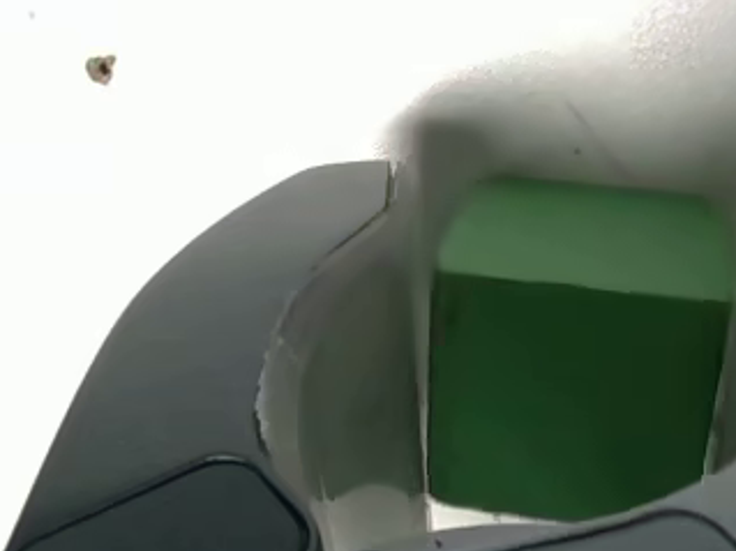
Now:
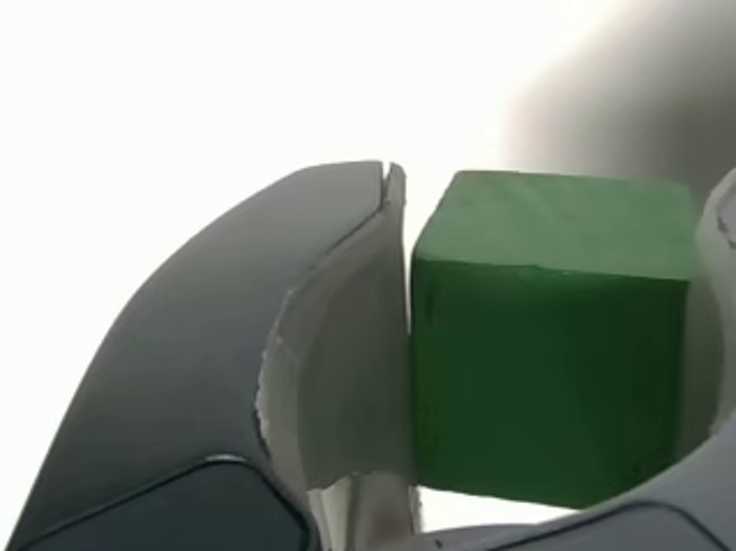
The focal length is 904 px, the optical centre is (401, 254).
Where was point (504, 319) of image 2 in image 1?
moved
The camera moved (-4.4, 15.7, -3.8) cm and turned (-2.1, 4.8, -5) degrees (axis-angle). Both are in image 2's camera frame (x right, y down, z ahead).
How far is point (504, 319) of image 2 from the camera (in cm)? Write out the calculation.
Match in image 1: it moved, so can't triangulate
Depth ≈ 11.9 cm
